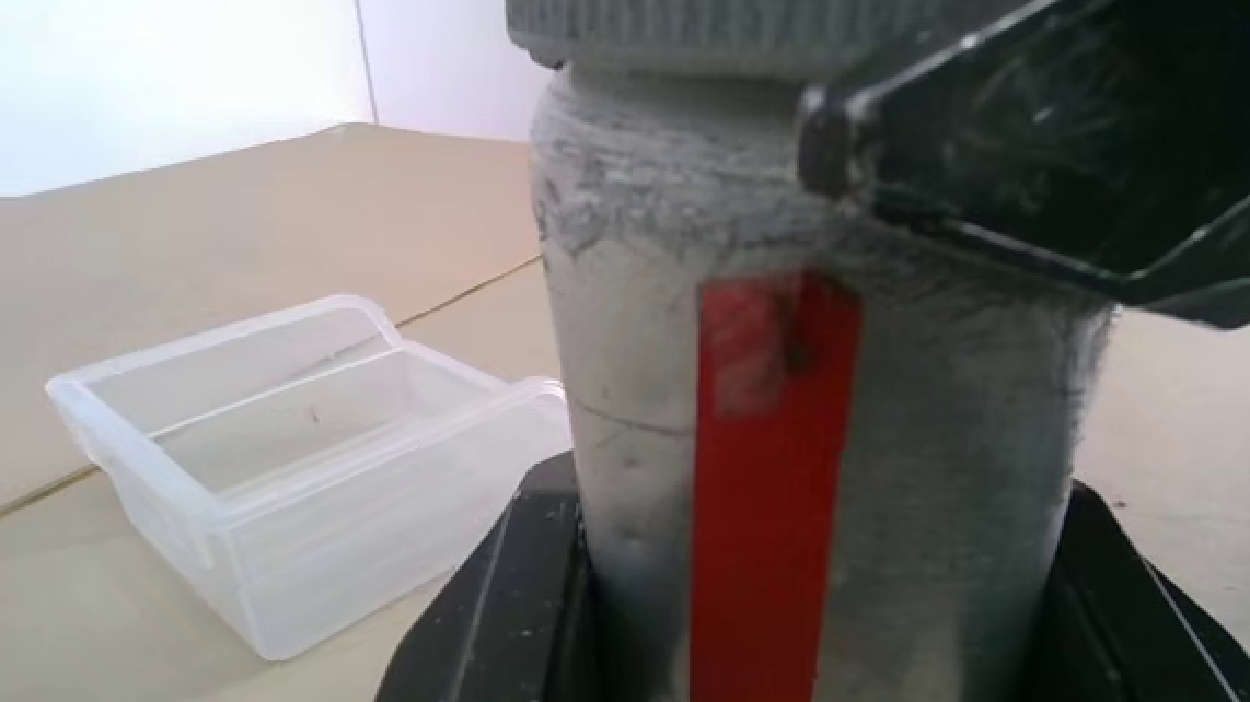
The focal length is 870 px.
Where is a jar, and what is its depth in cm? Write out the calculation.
Pixel: (808, 547)
Opposite edges: (572, 419), (1093, 372)
Span in the image = sqrt((1093 - 572)^2 + (419 - 372)^2) = 523 px
Actual span ≈ 3.8 cm
Depth = focal length * actual span / span in the image = 870 * 3.8 / 523 = 6.3 cm
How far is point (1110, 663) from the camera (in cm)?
6.1
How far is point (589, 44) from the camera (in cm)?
5.7
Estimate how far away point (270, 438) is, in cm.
26.1
